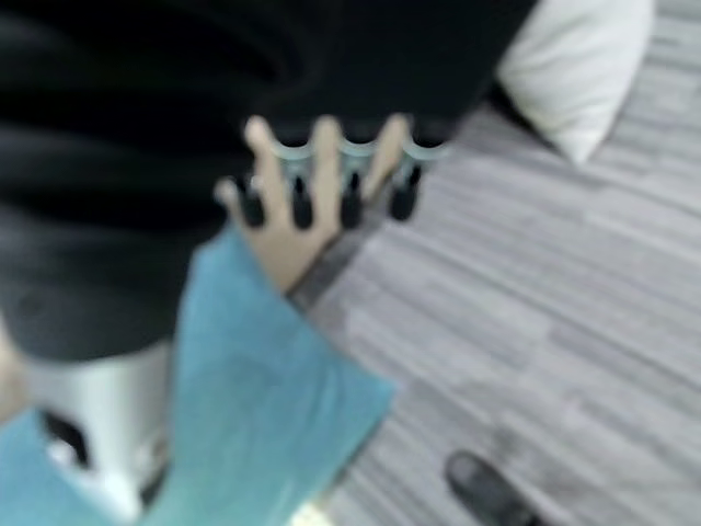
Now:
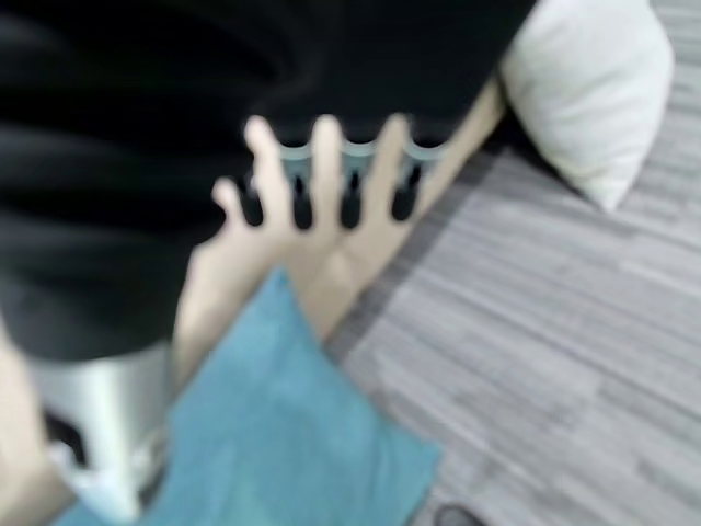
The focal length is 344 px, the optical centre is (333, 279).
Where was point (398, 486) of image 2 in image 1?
[344, 412]
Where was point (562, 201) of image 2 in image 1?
[535, 155]
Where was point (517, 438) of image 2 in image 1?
[468, 378]
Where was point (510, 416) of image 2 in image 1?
[464, 358]
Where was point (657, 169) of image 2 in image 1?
[633, 123]
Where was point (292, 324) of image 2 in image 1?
[236, 250]
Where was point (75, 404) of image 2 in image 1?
on the gripper
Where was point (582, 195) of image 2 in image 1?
[554, 149]
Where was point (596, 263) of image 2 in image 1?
[561, 215]
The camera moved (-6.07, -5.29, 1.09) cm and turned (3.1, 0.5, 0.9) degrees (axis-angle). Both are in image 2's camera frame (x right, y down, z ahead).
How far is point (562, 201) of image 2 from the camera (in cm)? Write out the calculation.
Same point in image 1: (535, 155)
Lens distortion: small
Without the rotation = (535, 155) rotated by (-3.1, -0.5, -0.9) degrees = (526, 173)
Shift in x = 526 - 562 = -36 px
Pixels from centre = 526 - 333 = 193 px
Depth = (focal length * move right - pixels from centre * move ahead) / shift = (344 * (-6.07) - 193 * 1.09) / (-36) = (-2088.08 - 210.37) / (-36) = -2298.45 / (-36) = 63.8 cm
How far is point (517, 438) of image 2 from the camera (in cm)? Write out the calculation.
Same point in image 1: (468, 378)
Lens distortion: small
Without the rotation = (468, 378) rotated by (-3.1, -0.5, -0.9) degrees = (469, 396)
Shift in x = 469 - 517 = -48 px
Pixels from centre = 469 - 333 = 136 px
Depth = (focal length * move right - pixels from centre * move ahead) / shift = (344 * (-6.07) - 136 * 1.09) / (-48) = (-2088.08 - 148.24) / (-48) = -2236.32 / (-48) = 46.6 cm
